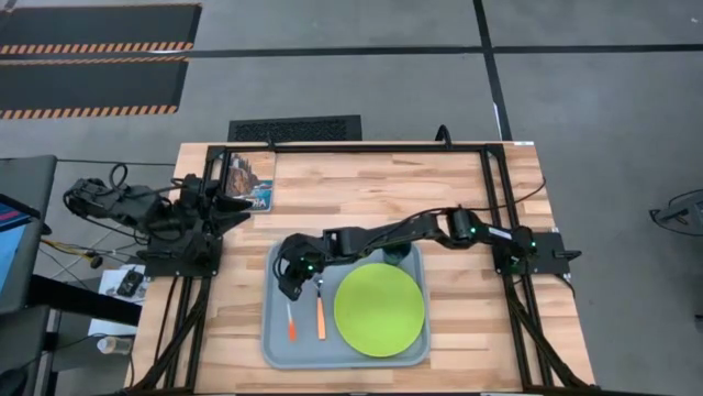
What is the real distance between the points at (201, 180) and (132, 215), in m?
0.132
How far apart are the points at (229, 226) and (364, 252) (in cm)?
29.0
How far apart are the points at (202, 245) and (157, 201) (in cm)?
11.6
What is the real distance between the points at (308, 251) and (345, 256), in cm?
8.3
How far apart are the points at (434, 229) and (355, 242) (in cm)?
17.3
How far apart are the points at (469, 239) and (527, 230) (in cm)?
27.2
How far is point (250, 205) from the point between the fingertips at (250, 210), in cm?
1.7
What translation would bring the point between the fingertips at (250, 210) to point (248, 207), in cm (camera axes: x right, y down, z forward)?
-0.9, -0.6, 1.5
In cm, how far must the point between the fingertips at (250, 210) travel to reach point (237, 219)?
3.6
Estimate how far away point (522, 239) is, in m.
0.887
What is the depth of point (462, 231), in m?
0.743
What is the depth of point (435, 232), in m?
0.720
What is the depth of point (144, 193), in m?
0.622
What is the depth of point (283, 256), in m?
0.824
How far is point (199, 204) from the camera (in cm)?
70.1
